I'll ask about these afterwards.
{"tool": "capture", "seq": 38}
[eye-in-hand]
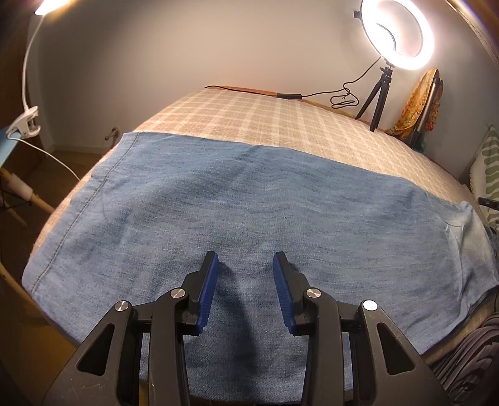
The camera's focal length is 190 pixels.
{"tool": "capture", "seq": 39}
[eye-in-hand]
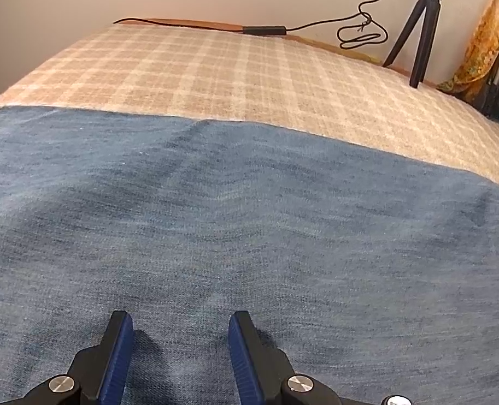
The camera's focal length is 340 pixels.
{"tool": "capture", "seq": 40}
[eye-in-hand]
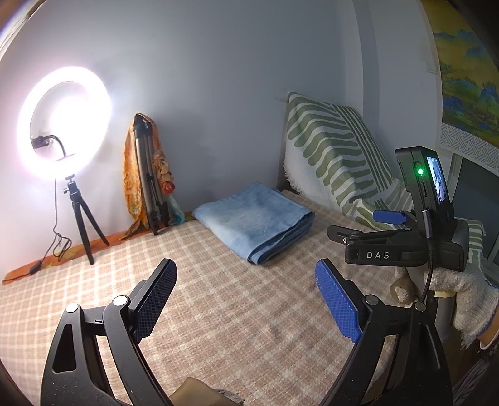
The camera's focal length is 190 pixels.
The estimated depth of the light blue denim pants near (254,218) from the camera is 49.9 centimeters.
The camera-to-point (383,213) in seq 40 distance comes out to 22.6 centimeters.
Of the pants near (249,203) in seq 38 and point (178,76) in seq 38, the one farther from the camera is point (178,76) in seq 38.
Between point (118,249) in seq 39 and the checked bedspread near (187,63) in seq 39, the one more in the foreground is point (118,249) in seq 39.
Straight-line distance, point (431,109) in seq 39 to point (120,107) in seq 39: 39.2 centimeters.
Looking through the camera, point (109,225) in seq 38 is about 12.5 centimeters away.
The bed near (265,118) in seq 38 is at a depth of 31.4 centimeters.
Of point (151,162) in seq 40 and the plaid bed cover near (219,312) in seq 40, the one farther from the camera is point (151,162) in seq 40.
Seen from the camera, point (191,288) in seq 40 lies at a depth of 32.1 centimeters.
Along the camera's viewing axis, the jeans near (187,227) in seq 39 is 15.5 centimeters out.
